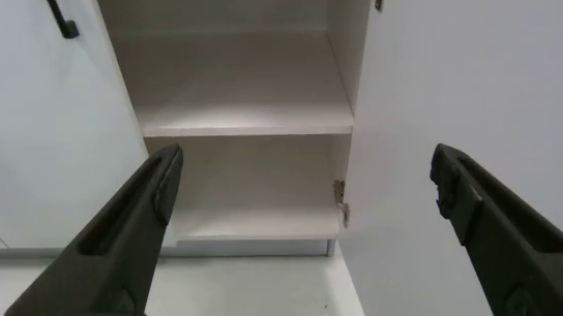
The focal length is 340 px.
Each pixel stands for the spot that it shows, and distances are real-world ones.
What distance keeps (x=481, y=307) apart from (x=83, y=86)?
0.592 metres

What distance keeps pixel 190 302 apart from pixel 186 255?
12.1 centimetres

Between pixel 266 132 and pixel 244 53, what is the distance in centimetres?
32.0

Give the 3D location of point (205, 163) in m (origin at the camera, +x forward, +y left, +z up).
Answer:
(0.902, 0.203, -0.017)

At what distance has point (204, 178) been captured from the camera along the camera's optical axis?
2.853ft

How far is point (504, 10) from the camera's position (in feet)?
0.814

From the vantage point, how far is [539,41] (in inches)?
8.77

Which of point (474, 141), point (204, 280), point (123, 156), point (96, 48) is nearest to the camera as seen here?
point (474, 141)

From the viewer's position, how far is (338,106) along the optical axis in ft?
2.078

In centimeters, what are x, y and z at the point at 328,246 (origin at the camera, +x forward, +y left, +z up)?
(84.9, -11.8, -22.5)

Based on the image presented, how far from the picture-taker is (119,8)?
0.864 metres

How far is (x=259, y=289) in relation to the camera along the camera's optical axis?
796mm

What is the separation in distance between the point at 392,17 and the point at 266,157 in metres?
0.557

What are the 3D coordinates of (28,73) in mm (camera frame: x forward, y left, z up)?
(513, 383, 128)

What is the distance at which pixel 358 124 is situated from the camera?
0.566m

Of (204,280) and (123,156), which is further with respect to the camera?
(204,280)

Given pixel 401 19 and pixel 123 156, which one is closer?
pixel 401 19

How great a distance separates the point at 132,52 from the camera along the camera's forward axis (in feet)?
2.695

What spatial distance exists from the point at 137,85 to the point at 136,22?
0.283 meters

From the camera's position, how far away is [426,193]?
0.372 meters

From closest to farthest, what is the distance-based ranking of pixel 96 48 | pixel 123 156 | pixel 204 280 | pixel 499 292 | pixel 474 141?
pixel 499 292 → pixel 474 141 → pixel 96 48 → pixel 123 156 → pixel 204 280

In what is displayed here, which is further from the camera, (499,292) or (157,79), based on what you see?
(157,79)

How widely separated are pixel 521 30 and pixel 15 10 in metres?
0.582
